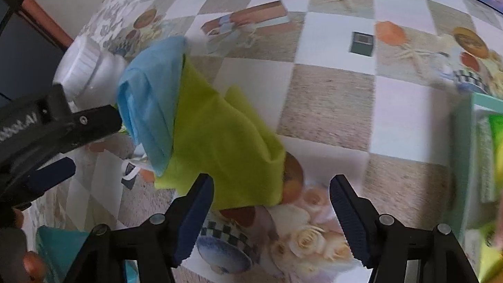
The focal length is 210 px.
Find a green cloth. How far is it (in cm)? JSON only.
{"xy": [222, 139], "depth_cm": 13.6}
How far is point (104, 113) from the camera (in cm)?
9.8
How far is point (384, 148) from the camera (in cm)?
12.8
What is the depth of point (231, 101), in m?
0.165
